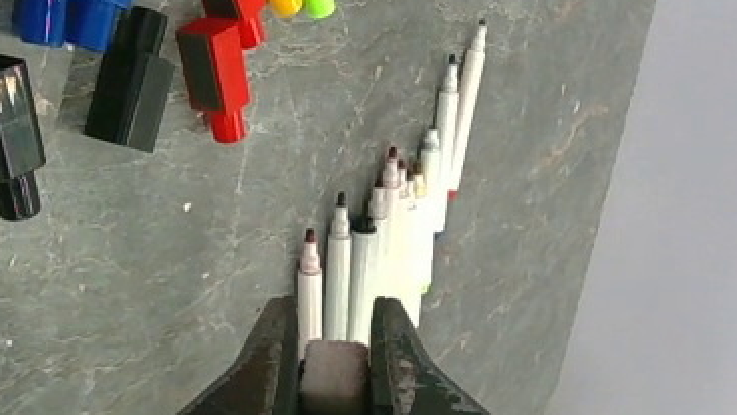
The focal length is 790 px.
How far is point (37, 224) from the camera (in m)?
0.183
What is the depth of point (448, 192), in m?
0.375
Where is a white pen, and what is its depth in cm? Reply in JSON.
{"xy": [472, 69], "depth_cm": 36.9}
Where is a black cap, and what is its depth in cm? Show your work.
Pixel: (131, 85)
Edge pixels: (117, 144), (152, 11)
Span in pixels = sqrt((152 - 117)**2 + (144 - 11)**2) = 138 px
Physical span ~ 3.2 cm
Distance from the camera = focal length * physical span / span in pixels = 790 * 3.2 / 138 = 18.3 cm
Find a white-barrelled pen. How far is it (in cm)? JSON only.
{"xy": [311, 266], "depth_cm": 28.3}
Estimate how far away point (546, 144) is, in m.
0.526
